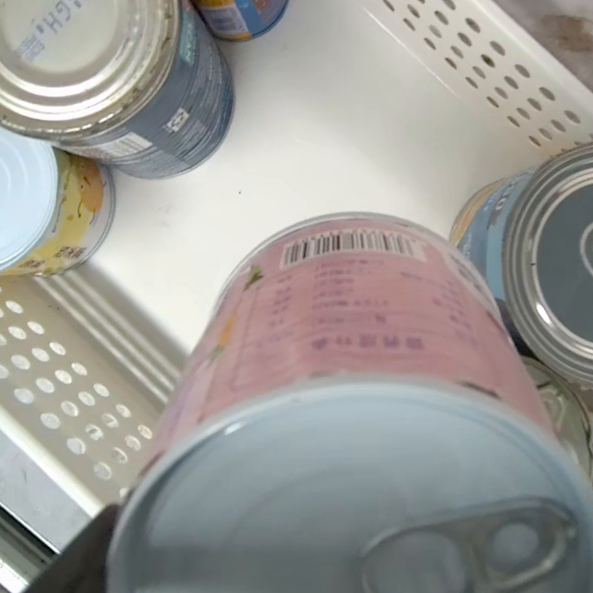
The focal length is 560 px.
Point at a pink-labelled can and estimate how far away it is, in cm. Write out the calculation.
Pixel: (360, 552)
Opposite edges: (150, 465), (574, 465)
Size in pixels = 574 − 150 = 424 px
Real size ≈ 5.7 cm
Distance from the camera = focal length × real size / size in pixels = 560 × 5.7 / 424 = 7.5 cm
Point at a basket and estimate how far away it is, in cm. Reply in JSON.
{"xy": [61, 351], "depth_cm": 27.9}
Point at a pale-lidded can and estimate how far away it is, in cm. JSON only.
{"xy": [72, 36], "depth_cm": 20.1}
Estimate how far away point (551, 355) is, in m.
0.202
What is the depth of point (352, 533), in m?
0.081
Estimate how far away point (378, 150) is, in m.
0.311
